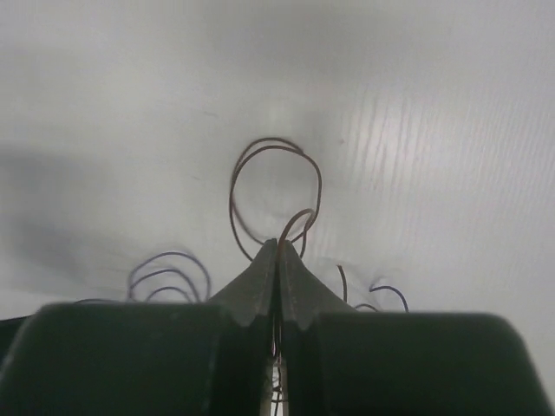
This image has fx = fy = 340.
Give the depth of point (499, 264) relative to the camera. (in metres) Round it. Roughly 0.23 m from the viewpoint.
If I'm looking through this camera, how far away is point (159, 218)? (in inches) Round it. 10 in or so.
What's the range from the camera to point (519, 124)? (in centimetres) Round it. Estimated at 21 cm.
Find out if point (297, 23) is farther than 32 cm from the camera Nope.
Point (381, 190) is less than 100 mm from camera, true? Nope.
